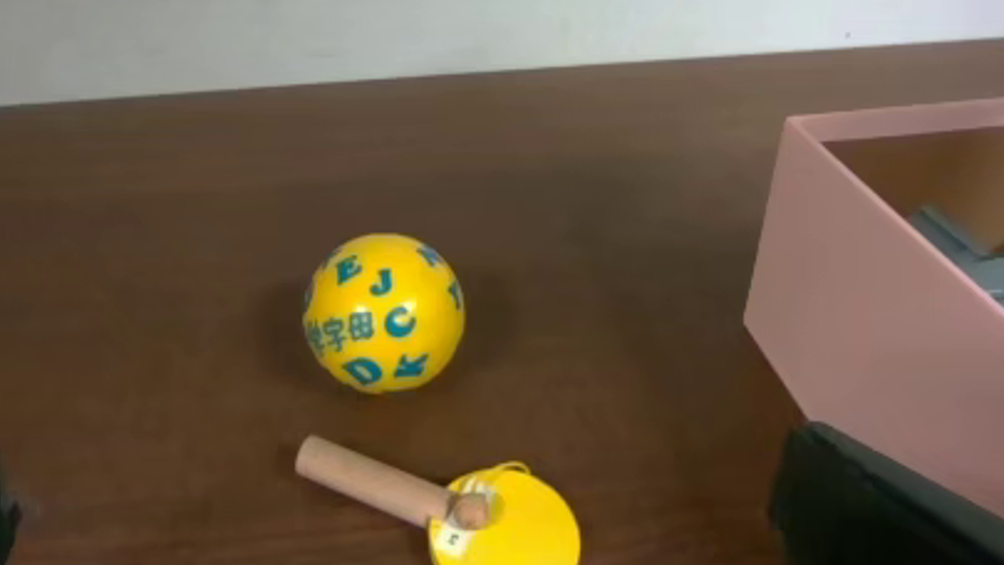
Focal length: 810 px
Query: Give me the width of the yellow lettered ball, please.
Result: 6.4 centimetres.
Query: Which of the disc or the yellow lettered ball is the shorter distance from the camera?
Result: The disc.
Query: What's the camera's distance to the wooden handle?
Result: 28.7 centimetres.
